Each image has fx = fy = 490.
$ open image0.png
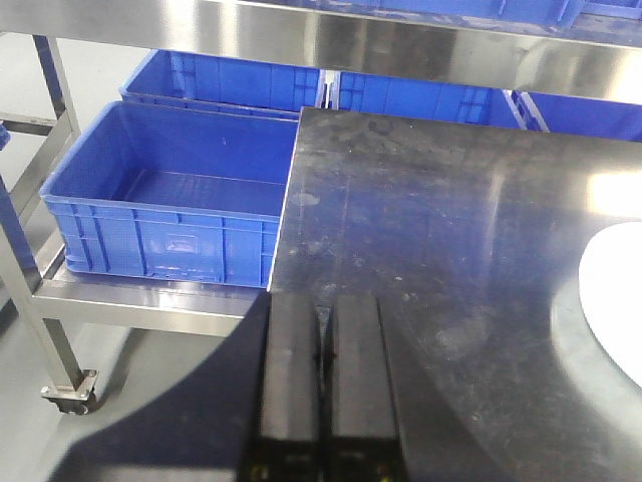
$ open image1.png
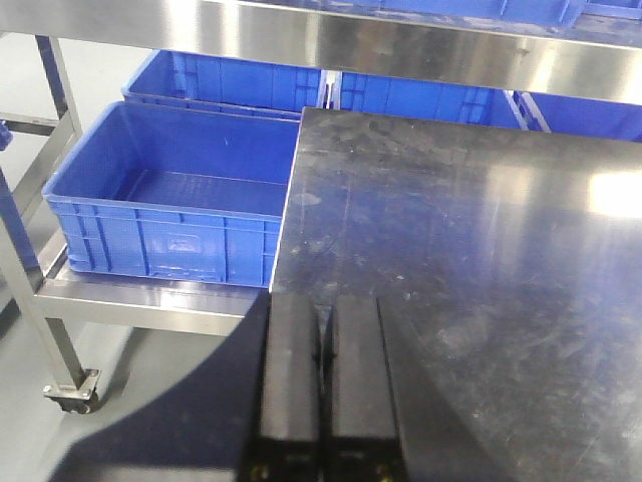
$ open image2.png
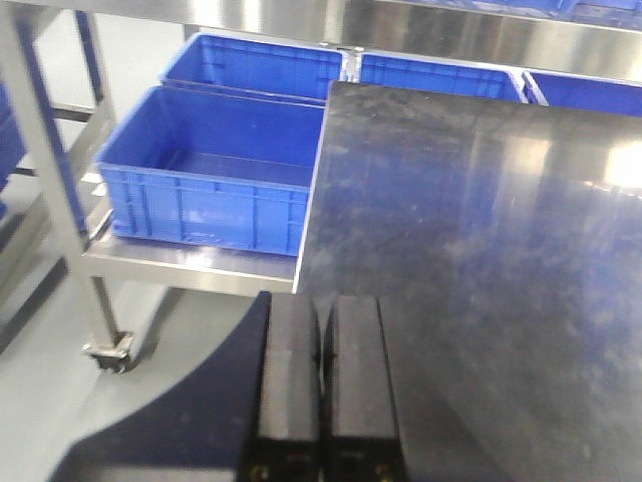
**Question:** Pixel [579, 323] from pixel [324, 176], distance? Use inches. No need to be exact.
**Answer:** 10in.

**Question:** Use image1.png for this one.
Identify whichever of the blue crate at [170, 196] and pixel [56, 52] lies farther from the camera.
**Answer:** Pixel [56, 52].

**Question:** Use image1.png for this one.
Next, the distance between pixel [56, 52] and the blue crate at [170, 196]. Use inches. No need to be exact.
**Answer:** 27in.

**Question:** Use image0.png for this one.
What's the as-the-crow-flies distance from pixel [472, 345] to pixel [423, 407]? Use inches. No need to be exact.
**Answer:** 11in.

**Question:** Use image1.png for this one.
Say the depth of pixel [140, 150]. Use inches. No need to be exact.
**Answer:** 44in.

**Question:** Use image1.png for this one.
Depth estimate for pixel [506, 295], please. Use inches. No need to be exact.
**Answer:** 14in.

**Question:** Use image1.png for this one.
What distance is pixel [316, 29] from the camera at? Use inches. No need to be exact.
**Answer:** 20in.

